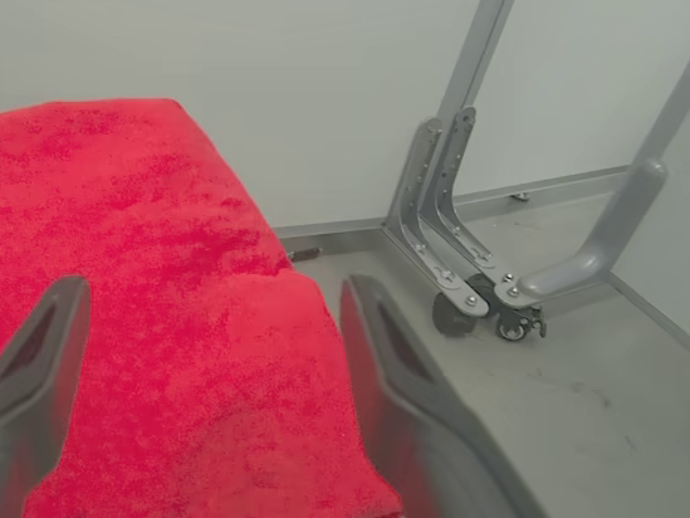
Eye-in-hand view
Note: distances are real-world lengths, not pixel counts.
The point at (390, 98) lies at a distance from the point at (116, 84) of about 368 millimetres.
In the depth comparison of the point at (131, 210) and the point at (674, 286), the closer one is the point at (131, 210).
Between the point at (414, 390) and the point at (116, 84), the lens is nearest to the point at (414, 390).
